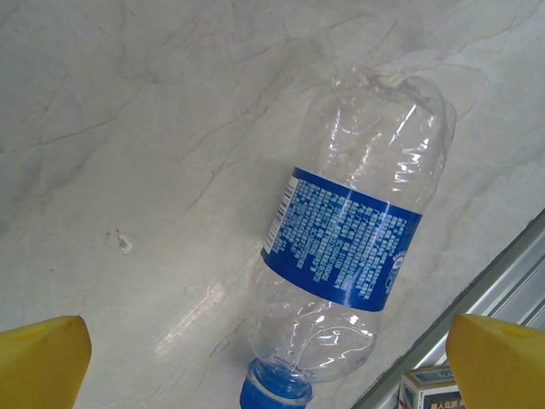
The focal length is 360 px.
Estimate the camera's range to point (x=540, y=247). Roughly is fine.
24 centimetres.
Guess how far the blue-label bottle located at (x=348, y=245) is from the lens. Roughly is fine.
13 centimetres.
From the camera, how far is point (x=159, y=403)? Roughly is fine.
18 centimetres.
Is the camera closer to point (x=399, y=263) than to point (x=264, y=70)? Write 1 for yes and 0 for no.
1
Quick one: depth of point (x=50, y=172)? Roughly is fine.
14 centimetres.
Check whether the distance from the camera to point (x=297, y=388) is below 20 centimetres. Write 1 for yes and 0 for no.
1
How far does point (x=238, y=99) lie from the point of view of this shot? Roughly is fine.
16 centimetres.
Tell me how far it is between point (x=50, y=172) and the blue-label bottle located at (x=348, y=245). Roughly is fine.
12 centimetres.
